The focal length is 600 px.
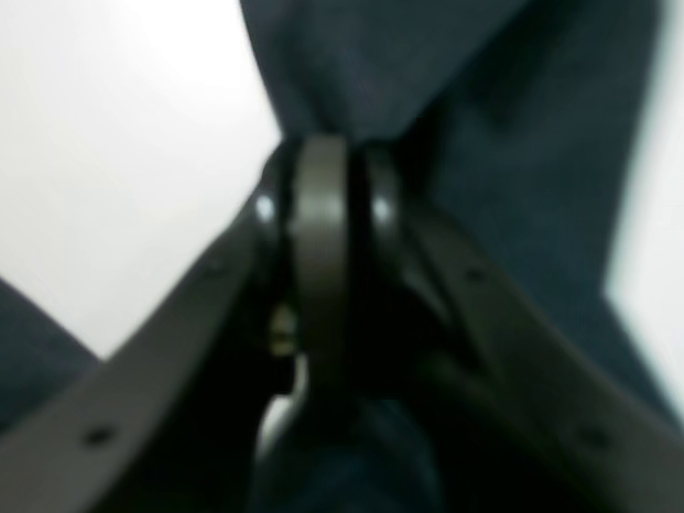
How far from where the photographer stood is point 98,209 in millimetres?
128

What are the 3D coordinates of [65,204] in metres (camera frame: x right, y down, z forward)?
(-0.058, -0.011, 0.128)

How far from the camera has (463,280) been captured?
83 millimetres

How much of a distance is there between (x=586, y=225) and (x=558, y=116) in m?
0.023

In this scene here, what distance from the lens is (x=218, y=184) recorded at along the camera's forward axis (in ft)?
0.415

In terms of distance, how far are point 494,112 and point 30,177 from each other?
0.320ft

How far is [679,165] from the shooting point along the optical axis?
0.126 metres

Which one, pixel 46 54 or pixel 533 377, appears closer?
pixel 533 377

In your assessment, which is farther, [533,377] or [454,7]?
[454,7]

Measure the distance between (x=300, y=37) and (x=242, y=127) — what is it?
0.86 inches

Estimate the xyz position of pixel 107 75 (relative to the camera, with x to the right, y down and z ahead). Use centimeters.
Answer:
(-5.0, -3.9, 12.8)

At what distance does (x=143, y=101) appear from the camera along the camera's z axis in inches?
5.02

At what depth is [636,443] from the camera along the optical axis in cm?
5.7

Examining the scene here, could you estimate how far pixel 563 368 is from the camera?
0.222 ft

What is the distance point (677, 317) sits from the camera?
0.411ft

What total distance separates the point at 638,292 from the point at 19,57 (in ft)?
0.457

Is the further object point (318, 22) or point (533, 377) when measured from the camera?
point (318, 22)

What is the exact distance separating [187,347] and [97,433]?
15mm

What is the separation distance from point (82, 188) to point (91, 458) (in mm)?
86

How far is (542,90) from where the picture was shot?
0.394 ft

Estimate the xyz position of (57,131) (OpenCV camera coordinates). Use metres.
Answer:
(-0.060, -0.027, 0.128)
